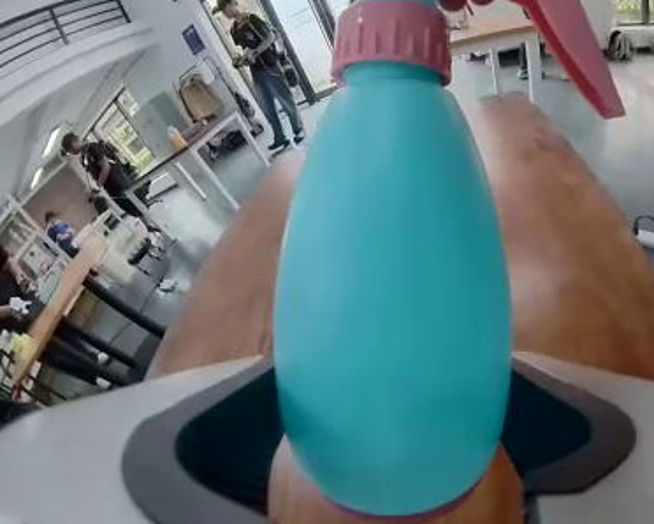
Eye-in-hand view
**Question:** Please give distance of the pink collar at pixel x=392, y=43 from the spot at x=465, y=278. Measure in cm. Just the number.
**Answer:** 7.8

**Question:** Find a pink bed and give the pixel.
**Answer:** No pink bed in this image

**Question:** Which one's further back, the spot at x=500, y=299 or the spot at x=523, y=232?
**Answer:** spot at x=523, y=232

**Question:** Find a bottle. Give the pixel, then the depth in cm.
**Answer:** x=392, y=292, 7.2cm

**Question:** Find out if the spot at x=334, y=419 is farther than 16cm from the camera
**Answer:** No

